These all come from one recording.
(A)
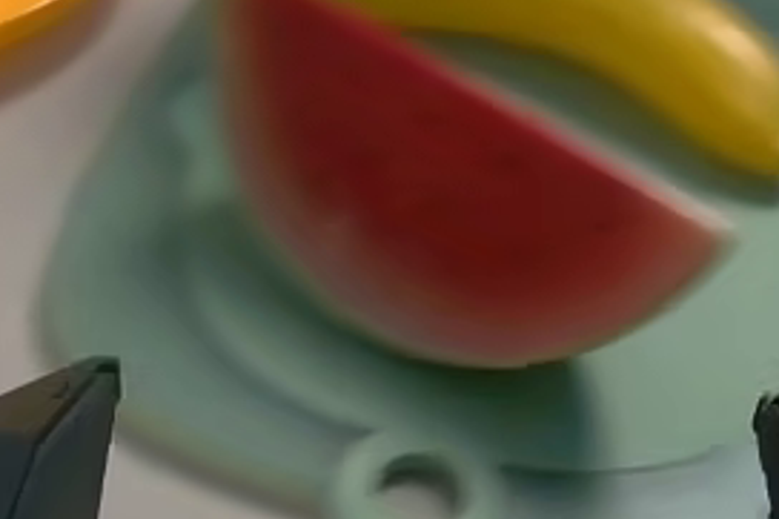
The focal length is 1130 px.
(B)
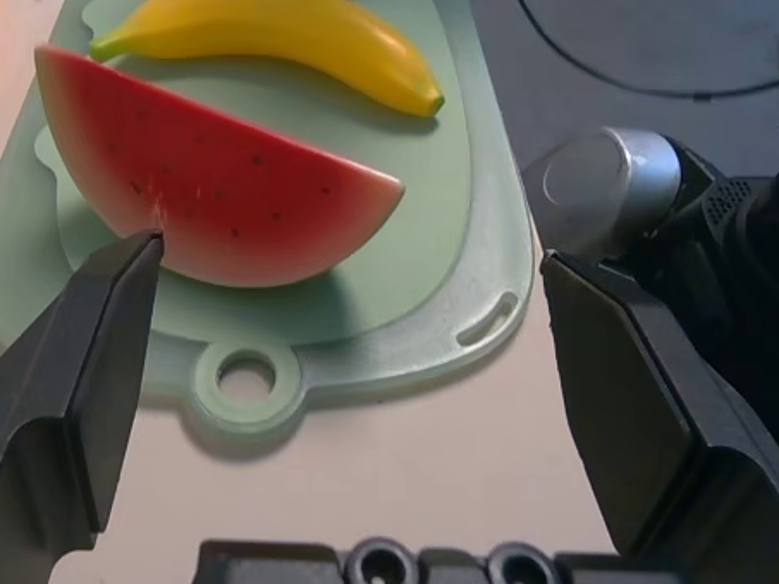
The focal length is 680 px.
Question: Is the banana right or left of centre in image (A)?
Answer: Right

